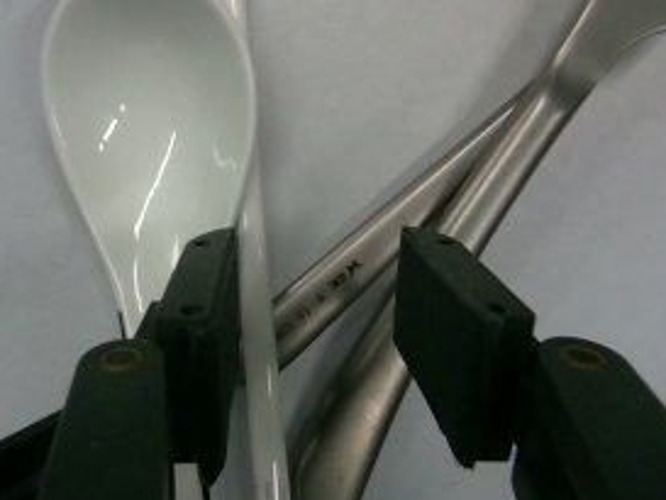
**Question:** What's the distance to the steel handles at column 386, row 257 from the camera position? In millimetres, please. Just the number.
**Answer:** 126

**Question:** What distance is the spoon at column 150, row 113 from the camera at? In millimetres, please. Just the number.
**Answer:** 95

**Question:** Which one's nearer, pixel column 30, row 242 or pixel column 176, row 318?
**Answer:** pixel column 176, row 318

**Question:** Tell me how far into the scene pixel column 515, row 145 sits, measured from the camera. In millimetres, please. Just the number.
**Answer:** 122

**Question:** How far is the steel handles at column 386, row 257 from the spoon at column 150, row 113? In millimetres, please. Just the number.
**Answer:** 62

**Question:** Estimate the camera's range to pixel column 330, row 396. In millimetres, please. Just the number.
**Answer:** 123

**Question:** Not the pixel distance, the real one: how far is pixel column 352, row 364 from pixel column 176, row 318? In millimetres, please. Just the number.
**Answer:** 62

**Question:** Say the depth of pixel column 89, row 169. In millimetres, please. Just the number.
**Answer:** 107

